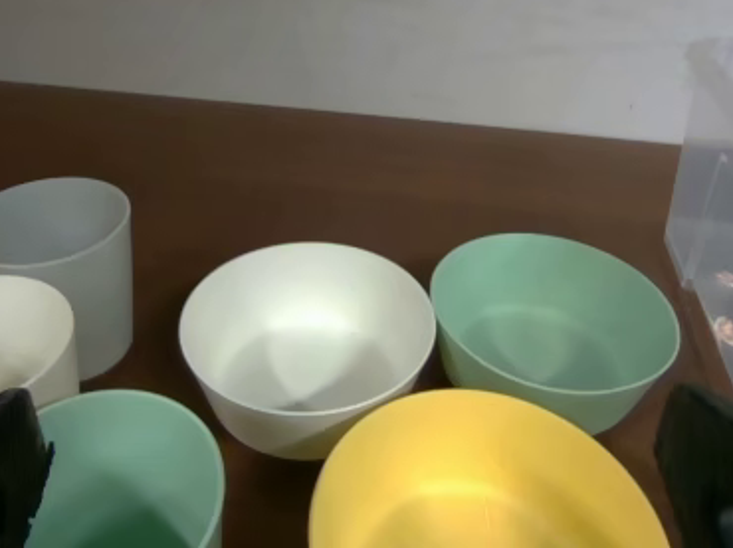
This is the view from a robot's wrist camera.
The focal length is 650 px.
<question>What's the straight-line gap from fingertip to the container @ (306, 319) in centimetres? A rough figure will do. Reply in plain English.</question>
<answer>The straight-line distance between the gripper tips and the container @ (306, 319) is 26 cm.</answer>
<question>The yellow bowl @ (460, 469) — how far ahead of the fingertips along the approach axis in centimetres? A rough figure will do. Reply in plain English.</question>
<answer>Counting only the direction the gripper points, the yellow bowl @ (460, 469) is ahead of the jaw tips by 12 cm.</answer>
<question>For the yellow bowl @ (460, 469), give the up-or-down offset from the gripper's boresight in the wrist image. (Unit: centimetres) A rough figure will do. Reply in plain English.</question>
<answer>The gripper's vertical error to the yellow bowl @ (460, 469), expressed in its own frame, is 15 cm down.</answer>
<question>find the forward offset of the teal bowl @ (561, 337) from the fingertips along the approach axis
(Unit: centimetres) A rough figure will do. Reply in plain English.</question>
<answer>Depth-wise, along the approach, the teal bowl @ (561, 337) lies in front of the fingers by 22 cm.</answer>
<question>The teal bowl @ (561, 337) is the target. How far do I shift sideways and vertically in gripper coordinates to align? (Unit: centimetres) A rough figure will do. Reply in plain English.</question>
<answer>The in-plane displacement from the gripper axis to the teal bowl @ (561, 337) amounts to 11 cm right and 16 cm down.</answer>
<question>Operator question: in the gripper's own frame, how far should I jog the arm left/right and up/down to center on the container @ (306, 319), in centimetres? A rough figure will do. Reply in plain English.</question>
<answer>Aligning the claw with the container @ (306, 319) in the end effector's frame takes 3 cm left and 15 cm down.</answer>
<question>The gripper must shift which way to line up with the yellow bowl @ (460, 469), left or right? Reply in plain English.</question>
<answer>To line up with the yellow bowl @ (460, 469), the gripper must shift right.</answer>
